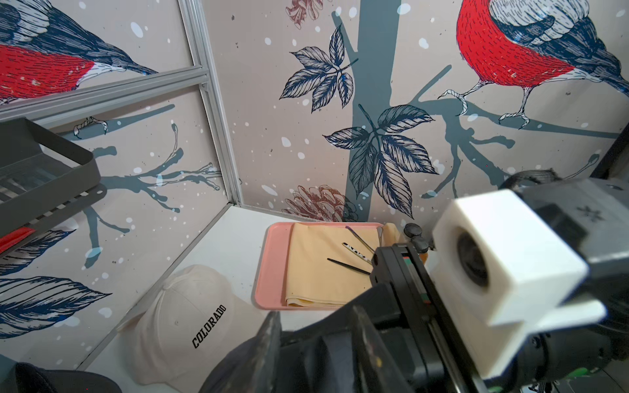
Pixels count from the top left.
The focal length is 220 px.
Any idea how far the surface at <288, 245> is from the surface at <87, 268> (centimetres)? A rough figure will do.
Roughly 44 cm.
Where along the depth axis is the surface at <288, 245>, counting from the camera (centimetres)? A rough figure will do.
Roughly 66 cm.
Range to the surface at <531, 121> (centimetres)? A rough figure will do.
Roughly 49 cm.
